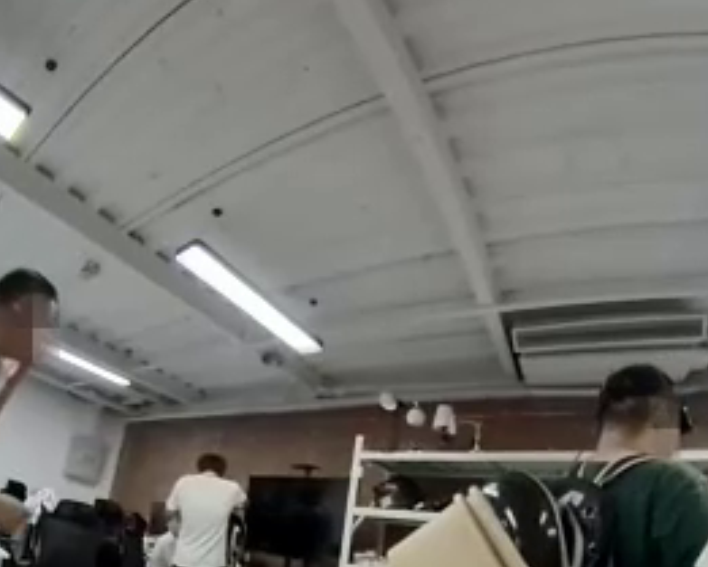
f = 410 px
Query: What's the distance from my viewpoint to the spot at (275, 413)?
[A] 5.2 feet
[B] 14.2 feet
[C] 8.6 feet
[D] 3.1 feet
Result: [B] 14.2 feet
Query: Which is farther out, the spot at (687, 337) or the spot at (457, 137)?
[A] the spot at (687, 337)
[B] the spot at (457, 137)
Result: [A] the spot at (687, 337)
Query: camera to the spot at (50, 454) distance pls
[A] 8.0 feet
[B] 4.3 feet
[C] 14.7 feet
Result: [C] 14.7 feet
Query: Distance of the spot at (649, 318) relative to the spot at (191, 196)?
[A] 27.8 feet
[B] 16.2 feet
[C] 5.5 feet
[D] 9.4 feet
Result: [D] 9.4 feet
